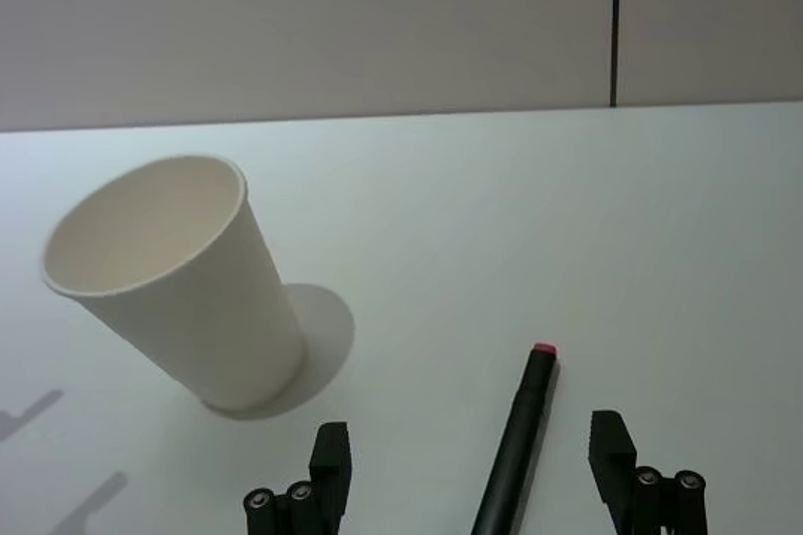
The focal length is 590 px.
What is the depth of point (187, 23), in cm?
44.5
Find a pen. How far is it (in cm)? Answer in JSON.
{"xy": [515, 449], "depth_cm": 26.6}
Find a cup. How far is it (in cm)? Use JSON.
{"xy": [181, 277], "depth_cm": 23.4}
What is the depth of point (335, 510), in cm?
14.6
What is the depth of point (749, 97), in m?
0.419
